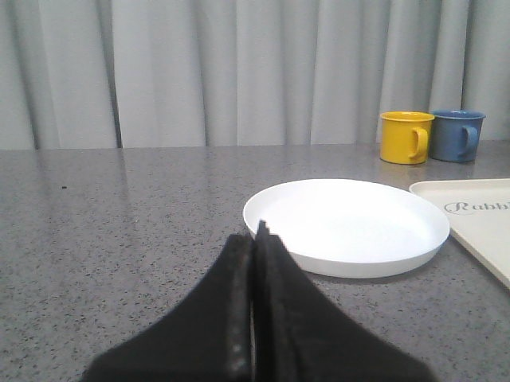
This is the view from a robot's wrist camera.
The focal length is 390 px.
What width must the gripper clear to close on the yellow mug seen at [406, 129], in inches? 2.6 inches
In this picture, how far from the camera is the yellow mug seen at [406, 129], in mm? 560 millimeters
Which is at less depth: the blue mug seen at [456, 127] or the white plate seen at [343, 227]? The white plate
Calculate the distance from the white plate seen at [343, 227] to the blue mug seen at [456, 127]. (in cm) 29.5 centimeters
